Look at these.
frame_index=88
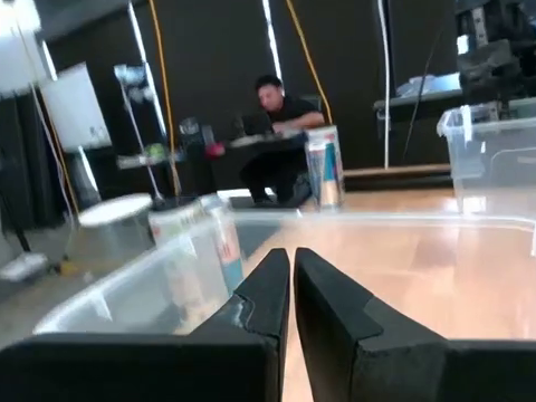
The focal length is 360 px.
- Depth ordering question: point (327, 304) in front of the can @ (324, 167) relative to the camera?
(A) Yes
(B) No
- A
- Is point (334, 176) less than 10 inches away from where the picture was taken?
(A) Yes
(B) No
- B
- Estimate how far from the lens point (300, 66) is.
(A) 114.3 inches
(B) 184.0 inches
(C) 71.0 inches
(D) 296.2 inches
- A
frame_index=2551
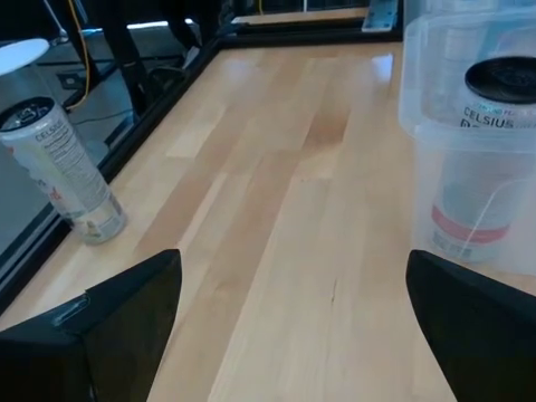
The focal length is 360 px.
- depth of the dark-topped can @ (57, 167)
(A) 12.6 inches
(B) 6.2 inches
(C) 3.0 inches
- A
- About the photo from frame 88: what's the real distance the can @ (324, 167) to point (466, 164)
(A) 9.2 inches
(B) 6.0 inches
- A
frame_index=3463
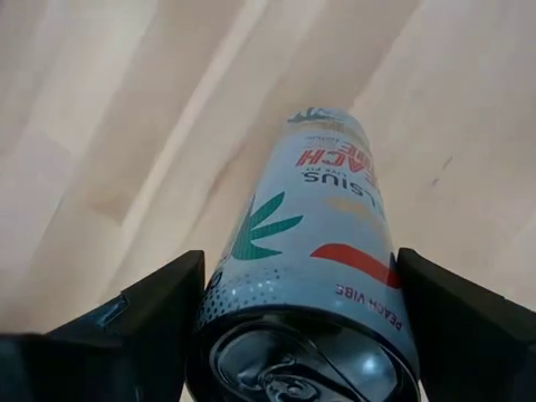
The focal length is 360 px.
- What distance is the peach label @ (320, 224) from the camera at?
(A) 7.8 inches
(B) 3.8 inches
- B
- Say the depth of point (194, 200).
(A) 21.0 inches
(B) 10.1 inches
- B
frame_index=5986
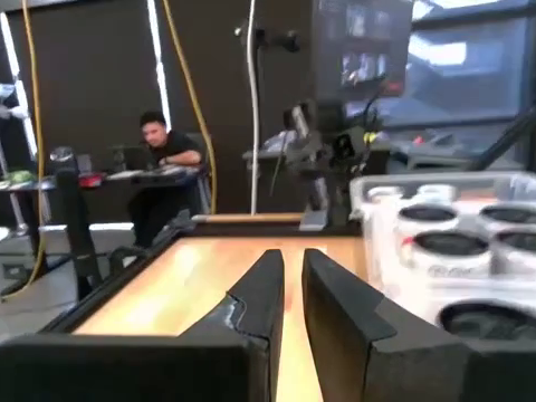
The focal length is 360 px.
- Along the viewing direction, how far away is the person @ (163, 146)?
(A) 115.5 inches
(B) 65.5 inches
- A
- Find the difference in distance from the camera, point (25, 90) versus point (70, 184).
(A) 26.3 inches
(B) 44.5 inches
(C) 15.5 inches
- B
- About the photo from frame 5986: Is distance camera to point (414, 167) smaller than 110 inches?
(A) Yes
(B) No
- A
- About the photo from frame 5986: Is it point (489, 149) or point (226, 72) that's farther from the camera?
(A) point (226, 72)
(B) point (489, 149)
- A
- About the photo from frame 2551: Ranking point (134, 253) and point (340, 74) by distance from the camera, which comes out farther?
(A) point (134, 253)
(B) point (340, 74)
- B
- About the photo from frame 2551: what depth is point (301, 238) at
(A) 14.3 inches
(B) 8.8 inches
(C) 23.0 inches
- A
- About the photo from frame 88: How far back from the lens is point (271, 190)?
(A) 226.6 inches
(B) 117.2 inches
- B
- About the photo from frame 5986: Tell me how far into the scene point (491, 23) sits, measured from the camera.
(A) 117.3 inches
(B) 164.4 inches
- A
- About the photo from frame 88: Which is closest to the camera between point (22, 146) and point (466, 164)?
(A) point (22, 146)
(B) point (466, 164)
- B
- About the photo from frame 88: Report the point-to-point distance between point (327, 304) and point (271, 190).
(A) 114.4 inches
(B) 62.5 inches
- A
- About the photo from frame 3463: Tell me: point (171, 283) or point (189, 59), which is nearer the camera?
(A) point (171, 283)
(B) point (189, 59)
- A
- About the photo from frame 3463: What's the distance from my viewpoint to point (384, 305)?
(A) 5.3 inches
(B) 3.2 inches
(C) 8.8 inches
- B
